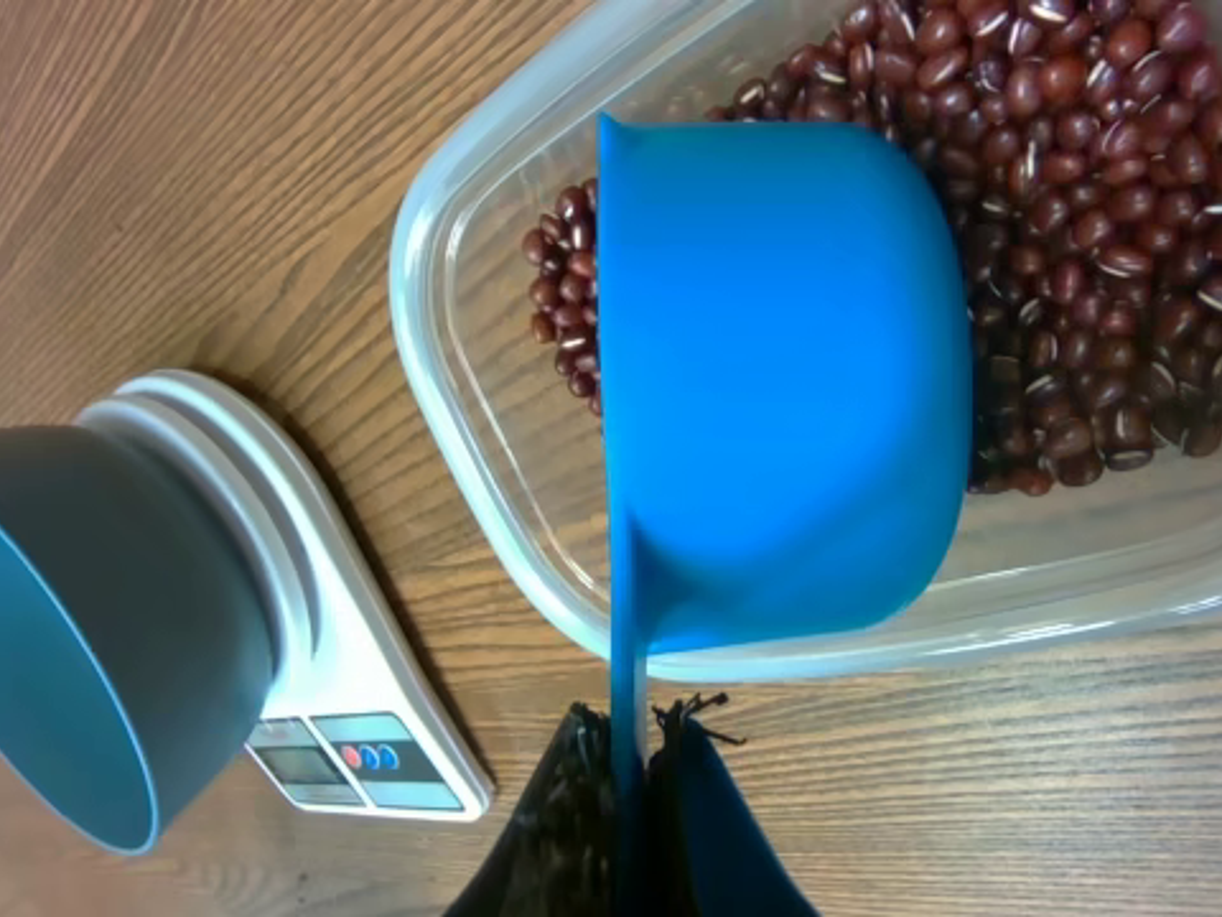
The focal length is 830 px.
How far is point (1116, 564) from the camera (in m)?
0.121
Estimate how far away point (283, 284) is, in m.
0.297
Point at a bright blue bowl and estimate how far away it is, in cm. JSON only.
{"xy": [64, 571], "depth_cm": 24.3}
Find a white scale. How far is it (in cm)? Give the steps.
Position in the image: (360, 750)
Endpoints: (152, 375), (397, 816)
Apparent span = sqrt((397 - 152)^2 + (816 - 375)^2) = 504 px
Actual span: about 21.6 cm
Distance from the camera = focal length * actual span / apparent span = 830 * 21.6 / 504 = 35.6 cm
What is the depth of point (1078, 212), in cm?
13.7
